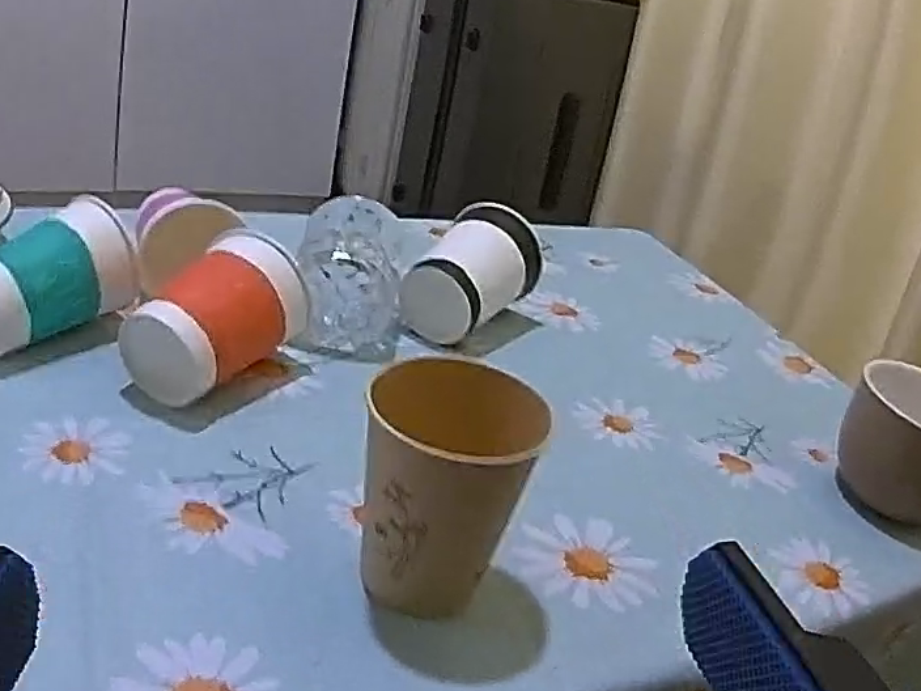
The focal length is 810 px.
From the image, estimate how long the brown paper cup @ (423, 514) really is. (in mm) Tell me briefly.
Answer: My estimate is 103 millimeters.
the brown paper cup @ (423, 514) how wide
(in mm) Tell me briefly.
Answer: I'd put it at 56 millimeters.
the depth at the brown paper cup @ (423, 514)? (in mm) Tell me briefly.
Answer: I'd say 281 millimeters.
